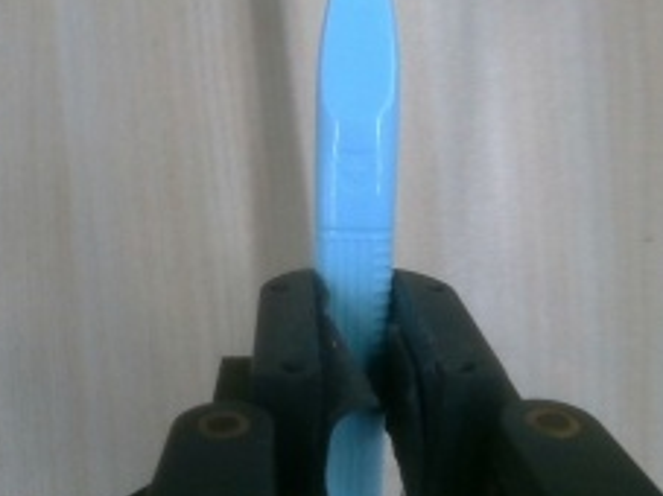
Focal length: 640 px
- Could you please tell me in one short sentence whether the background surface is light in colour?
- Yes, the background surface is light in colour.
- At what distance from the camera does the spot at 521,258 appear?
- 14.5 cm
- Based on this photo, what's the distance between the spot at 588,348 and the spot at 521,258?
- 2.6 cm
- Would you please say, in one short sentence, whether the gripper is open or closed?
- The gripper is closed around an object.
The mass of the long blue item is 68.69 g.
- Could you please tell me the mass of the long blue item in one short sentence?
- The long blue item has a mass of 68.69 g.
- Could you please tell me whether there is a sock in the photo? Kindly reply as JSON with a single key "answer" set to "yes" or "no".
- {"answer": "no"}
